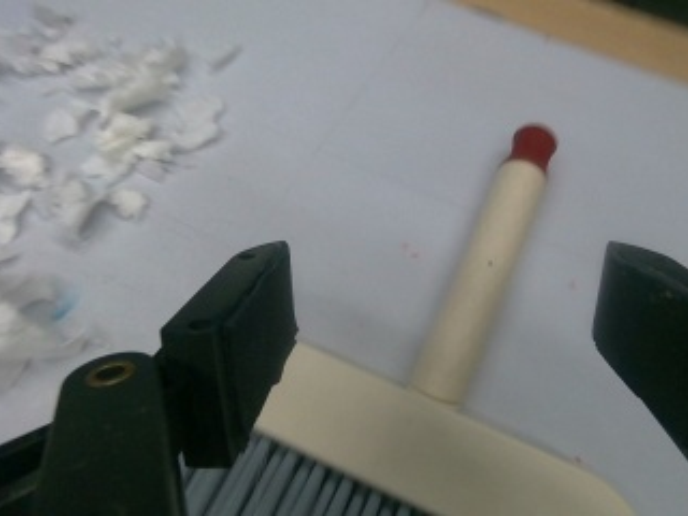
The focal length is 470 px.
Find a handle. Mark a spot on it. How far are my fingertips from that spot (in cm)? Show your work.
Where the fingertips would meet: pixel (444, 285), depth ≈ 11.2 cm
Handle: pixel (454, 347), depth ≈ 18.5 cm
Forward = object depth − fingertip depth = 18.5 − 11.2 = 7.3 cm
Right of the fingertips ≈ 1.0 cm
Down from the fingertips ≈ 2.9 cm
Distance = √(forward² + right² + down²) = √(7.3² + 1.0² + 2.9²) = 7.9 cm
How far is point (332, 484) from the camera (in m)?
0.156
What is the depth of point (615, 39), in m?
0.324
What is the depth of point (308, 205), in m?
0.214
